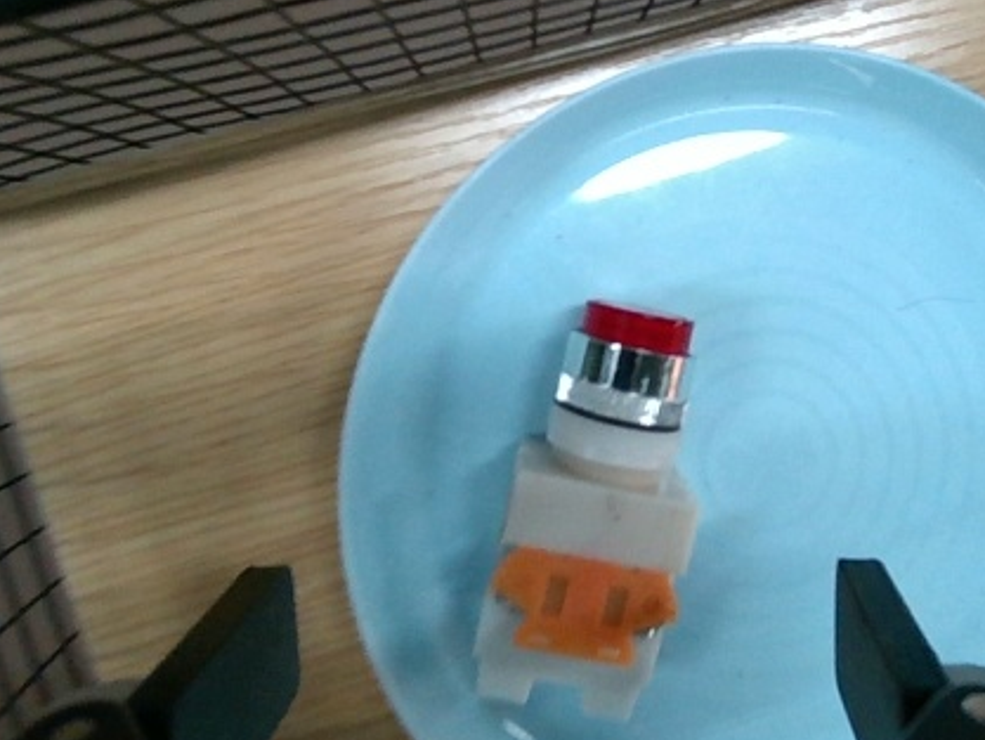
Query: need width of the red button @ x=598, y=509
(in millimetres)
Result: 39 millimetres
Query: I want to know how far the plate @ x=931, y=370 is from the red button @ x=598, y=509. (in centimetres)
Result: 9.1 centimetres
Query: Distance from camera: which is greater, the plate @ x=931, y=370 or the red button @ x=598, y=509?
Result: the plate
